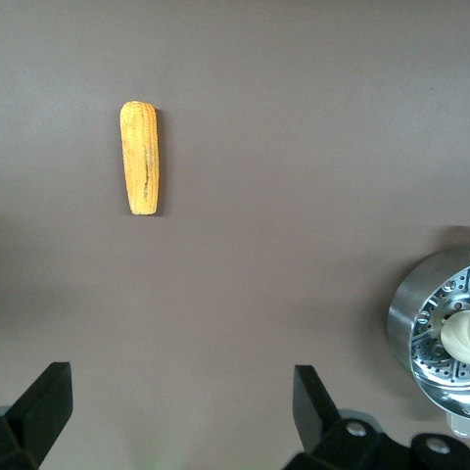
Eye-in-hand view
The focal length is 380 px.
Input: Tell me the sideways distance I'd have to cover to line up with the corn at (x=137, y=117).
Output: left by 83 mm
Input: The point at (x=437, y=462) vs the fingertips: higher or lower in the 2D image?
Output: lower
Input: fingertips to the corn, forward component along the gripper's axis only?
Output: around 358 mm
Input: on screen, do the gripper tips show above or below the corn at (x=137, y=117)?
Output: below
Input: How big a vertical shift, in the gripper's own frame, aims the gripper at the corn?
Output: up by 177 mm
